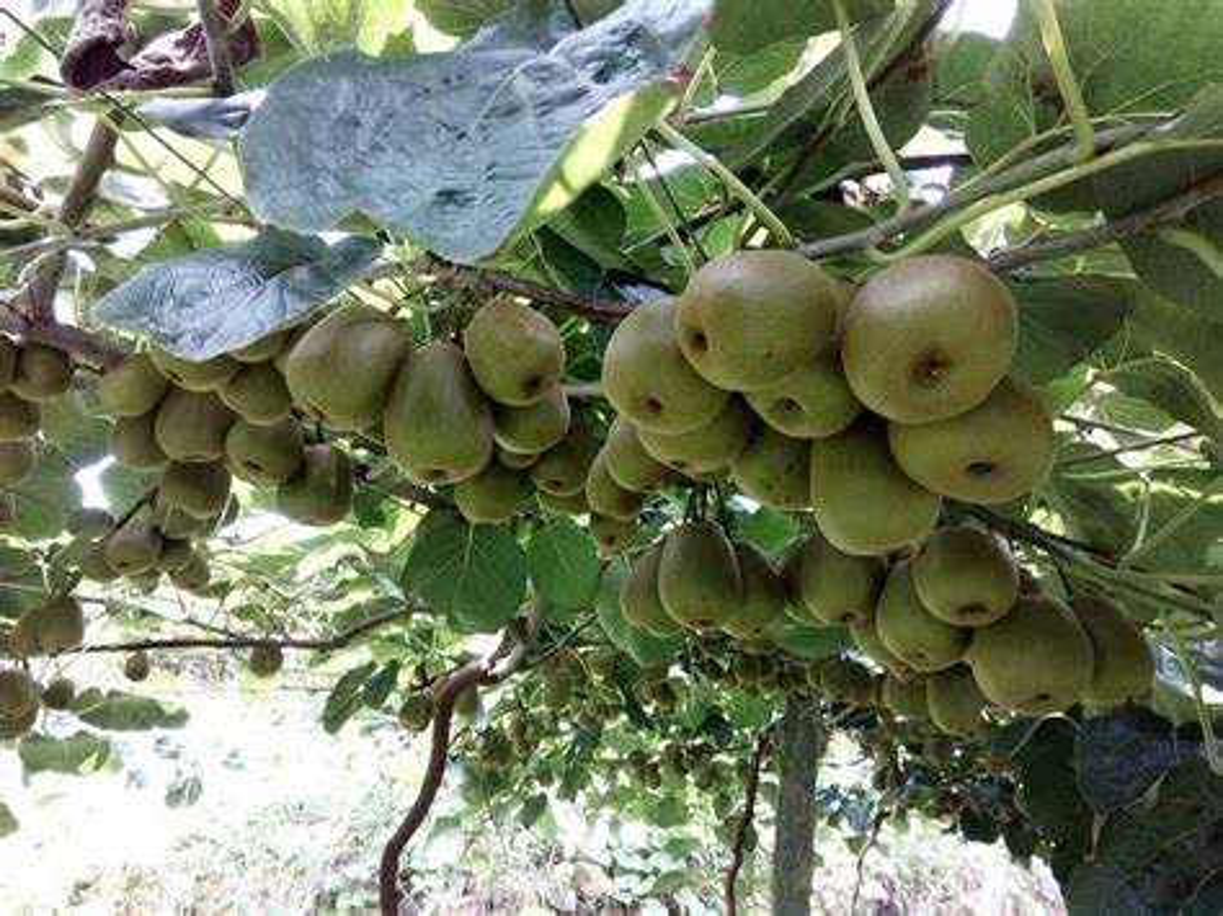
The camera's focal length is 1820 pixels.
At what distance from the camera does the green leaf at column 236, row 290 appear? (in mm)
647
how far is the cluster of kiwifruit at column 832, row 390 from the green leaf at column 236, row 290 in real life
(in mm)
215
How far away from the viewer does the fruit stem at column 728, row 181 sit? (in mm)
607
Please compute the straight-line distance between the fruit stem at column 728, row 181 and the green unripe kiwifruit at column 930, row 339. (in mm)
94
Where along the depth axis is the cluster of kiwifruit at column 832, row 390, counting from the camera? (in mm)
597
Where along the depth axis is the spot at pixel column 483, row 375, counting from the camera? (in mm)
702
